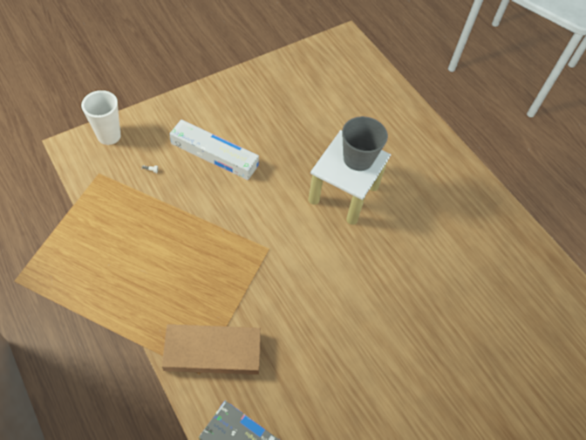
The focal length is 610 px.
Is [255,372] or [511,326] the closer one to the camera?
[255,372]

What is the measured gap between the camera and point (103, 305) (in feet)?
3.664

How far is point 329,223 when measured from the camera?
4.087ft

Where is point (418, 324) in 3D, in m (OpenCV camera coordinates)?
(0.233, 0.194, 1.145)

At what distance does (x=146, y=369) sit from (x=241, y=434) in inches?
41.01

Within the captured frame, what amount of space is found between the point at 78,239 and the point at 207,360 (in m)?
0.368

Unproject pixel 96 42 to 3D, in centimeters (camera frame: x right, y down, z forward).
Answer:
(-85.0, -76.7, 259.9)

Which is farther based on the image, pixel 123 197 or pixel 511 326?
pixel 123 197

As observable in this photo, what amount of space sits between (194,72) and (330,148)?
149.8 cm

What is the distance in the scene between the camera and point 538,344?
114.2 cm

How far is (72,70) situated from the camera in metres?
2.507

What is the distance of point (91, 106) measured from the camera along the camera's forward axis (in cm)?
126.7

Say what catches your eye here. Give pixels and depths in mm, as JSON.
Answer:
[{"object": "box", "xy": [214, 149], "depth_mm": 1279}, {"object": "cup", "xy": [363, 140], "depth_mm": 1197}]

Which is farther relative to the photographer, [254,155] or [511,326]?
[254,155]

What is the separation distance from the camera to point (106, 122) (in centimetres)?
124.2

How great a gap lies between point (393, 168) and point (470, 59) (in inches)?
62.13

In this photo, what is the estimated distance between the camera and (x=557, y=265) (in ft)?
4.041

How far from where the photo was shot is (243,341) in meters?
1.074
